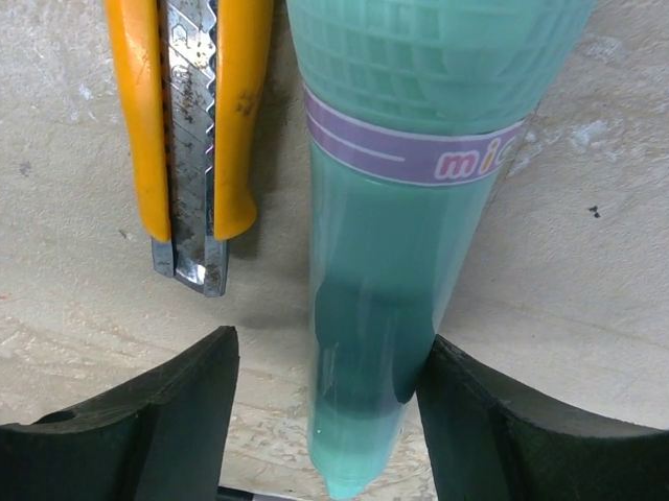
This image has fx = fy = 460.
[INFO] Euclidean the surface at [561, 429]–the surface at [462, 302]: 7.7 centimeters
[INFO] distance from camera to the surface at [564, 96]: 9.7 centimeters
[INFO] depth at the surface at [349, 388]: 11.8 centimeters
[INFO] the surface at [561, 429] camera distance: 6.4 centimeters
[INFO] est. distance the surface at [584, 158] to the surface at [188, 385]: 10.2 centimeters
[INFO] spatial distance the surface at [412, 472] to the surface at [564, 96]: 18.8 centimeters
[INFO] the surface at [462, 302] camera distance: 14.0 centimeters
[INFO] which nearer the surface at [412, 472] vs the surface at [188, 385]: The surface at [188, 385]
